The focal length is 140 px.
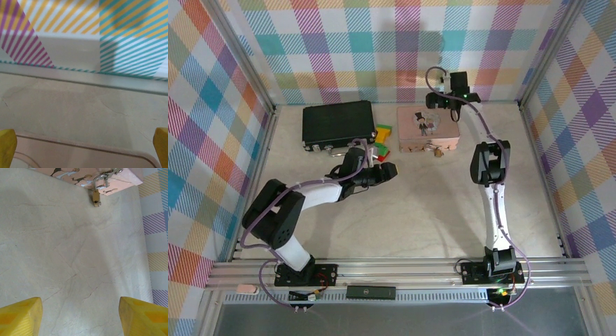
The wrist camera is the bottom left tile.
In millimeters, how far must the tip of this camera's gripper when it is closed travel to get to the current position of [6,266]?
93

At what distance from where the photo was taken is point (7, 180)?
0.148m

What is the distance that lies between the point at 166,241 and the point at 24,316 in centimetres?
68.0

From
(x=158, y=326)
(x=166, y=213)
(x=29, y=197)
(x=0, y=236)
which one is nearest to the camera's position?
(x=158, y=326)

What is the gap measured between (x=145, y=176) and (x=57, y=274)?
0.667 meters

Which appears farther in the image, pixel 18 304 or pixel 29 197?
pixel 29 197

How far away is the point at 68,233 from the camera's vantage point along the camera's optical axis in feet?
0.719

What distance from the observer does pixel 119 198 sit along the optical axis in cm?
41.5

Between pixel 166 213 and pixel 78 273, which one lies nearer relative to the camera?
pixel 78 273

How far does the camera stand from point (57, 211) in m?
0.205

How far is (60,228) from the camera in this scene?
0.675ft

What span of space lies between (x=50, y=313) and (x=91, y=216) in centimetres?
19.2

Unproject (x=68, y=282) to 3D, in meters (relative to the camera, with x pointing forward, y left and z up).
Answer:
(0.207, 0.024, -0.046)

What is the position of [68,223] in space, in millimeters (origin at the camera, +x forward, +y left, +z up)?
(221, 26, 46)

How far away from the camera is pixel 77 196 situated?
0.812ft

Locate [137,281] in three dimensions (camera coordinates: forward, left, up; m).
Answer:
(0.465, -0.180, -0.098)

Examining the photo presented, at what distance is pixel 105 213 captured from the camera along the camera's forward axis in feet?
1.082

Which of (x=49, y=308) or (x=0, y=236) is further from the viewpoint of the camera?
(x=49, y=308)

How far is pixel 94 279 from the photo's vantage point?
10.36 inches

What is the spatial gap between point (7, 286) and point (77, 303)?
4.56 inches

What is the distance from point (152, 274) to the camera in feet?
2.174

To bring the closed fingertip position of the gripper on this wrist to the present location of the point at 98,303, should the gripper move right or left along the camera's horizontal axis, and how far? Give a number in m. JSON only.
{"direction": "right", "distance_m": 0.031}

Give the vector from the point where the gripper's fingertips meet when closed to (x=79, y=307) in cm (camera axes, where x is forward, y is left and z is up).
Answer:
(13.0, 0.5, -5.5)

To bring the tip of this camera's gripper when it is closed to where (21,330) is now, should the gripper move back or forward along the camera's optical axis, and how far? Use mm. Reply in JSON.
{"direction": "back", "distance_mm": 31}

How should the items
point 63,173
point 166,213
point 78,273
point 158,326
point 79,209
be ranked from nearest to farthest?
point 158,326
point 63,173
point 78,273
point 79,209
point 166,213

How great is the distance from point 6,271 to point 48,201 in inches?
4.35

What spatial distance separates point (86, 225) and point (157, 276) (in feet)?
1.775
